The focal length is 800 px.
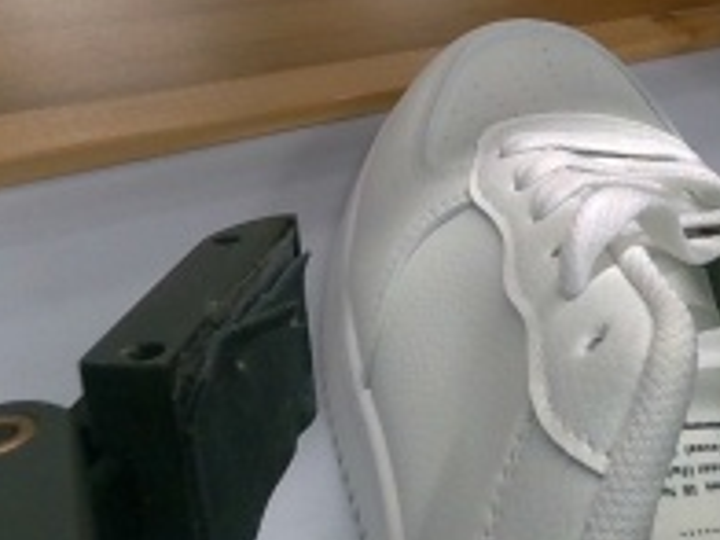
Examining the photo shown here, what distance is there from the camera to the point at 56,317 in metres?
0.22

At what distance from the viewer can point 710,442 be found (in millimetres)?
143

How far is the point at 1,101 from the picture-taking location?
267 mm

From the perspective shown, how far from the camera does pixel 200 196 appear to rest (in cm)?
25.5

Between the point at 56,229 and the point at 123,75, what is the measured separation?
68mm

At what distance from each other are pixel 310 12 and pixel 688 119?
159 millimetres

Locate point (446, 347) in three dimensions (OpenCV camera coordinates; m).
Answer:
(0.017, 0.015, 0.154)

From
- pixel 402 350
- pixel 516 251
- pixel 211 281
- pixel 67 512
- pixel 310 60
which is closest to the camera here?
pixel 67 512

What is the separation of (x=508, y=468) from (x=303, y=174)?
0.561 ft

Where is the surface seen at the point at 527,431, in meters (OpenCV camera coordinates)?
(0.023, 0.023, 0.109)

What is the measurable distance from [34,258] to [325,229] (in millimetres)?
78

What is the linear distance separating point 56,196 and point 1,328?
0.156 ft

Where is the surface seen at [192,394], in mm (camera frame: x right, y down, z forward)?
(-15, 11, 76)

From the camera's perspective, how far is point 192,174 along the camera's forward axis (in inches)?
10.27

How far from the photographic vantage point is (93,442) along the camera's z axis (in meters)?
0.08

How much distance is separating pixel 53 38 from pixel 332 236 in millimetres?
122

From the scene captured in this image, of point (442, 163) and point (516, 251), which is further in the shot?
point (442, 163)

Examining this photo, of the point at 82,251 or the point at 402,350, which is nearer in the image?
the point at 402,350

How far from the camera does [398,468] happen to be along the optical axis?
157mm

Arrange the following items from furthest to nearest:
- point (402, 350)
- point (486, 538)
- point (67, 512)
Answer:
point (402, 350), point (486, 538), point (67, 512)

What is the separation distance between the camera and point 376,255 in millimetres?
187

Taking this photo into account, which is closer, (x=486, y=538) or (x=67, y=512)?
(x=67, y=512)

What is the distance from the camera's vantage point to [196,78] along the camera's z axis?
0.29m
